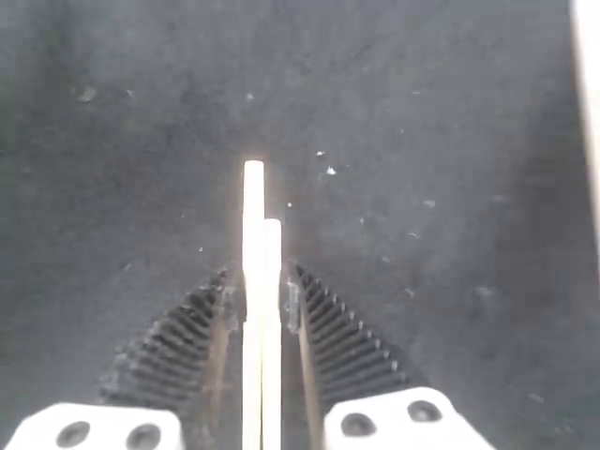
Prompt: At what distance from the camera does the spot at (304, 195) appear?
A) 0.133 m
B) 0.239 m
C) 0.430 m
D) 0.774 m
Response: A) 0.133 m

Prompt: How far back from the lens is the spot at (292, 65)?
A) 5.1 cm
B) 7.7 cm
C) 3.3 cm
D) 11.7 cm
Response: D) 11.7 cm

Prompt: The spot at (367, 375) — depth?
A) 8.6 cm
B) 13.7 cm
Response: A) 8.6 cm

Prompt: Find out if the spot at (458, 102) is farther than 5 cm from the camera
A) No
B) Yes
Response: B) Yes

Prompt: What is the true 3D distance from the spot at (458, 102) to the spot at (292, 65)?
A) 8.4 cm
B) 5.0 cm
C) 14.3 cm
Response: B) 5.0 cm

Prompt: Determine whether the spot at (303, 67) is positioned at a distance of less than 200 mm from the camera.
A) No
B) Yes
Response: B) Yes

